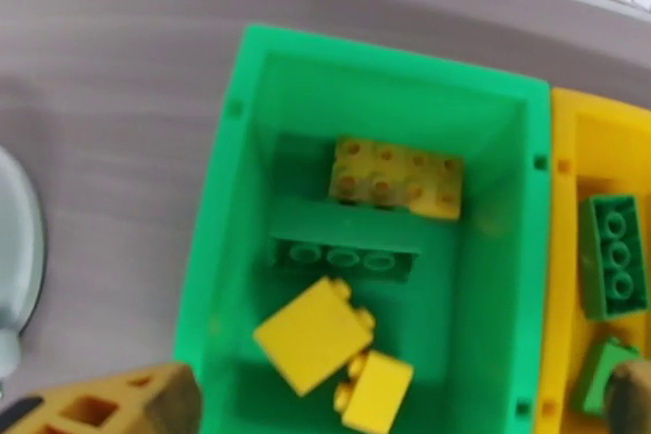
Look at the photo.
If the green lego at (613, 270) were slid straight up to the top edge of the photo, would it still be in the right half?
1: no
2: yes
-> 2
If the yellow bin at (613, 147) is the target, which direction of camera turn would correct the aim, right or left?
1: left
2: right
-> 2
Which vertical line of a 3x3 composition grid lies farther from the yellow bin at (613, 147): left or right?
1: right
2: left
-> 2
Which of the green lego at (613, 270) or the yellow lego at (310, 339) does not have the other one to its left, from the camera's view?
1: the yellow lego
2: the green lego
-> 1
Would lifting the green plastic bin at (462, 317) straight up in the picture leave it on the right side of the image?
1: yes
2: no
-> 1
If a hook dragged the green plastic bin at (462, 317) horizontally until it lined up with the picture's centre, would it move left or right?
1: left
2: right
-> 1
